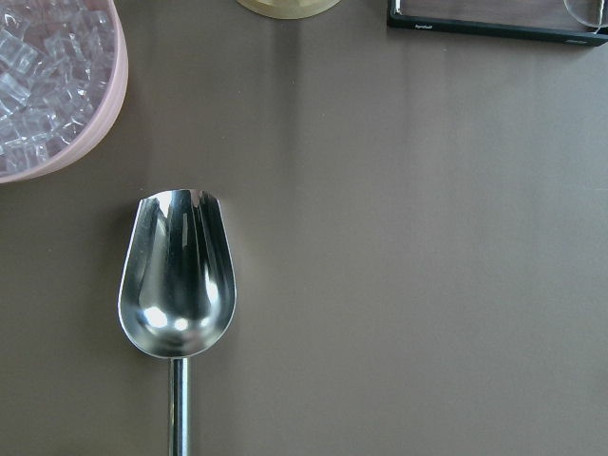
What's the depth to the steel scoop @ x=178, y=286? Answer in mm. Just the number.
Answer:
379
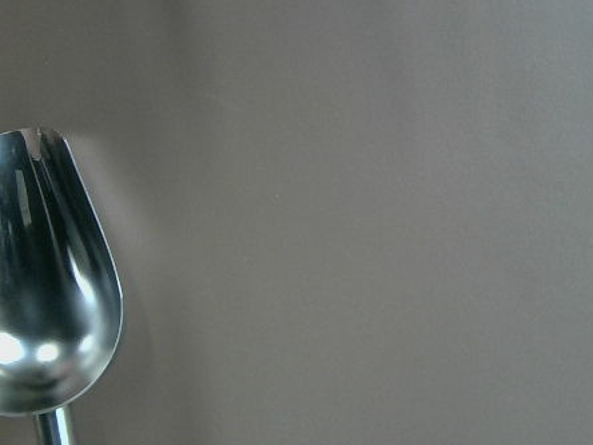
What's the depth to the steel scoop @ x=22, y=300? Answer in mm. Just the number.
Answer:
326
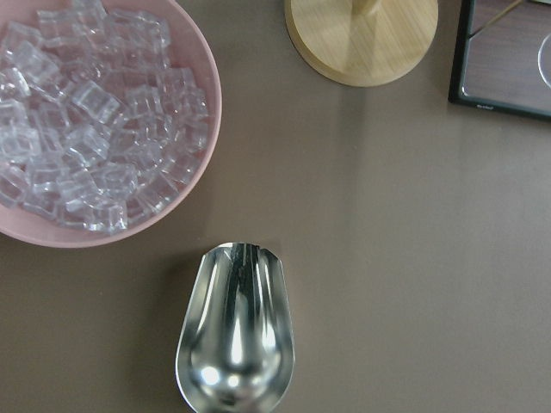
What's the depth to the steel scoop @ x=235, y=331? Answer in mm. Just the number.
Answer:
345
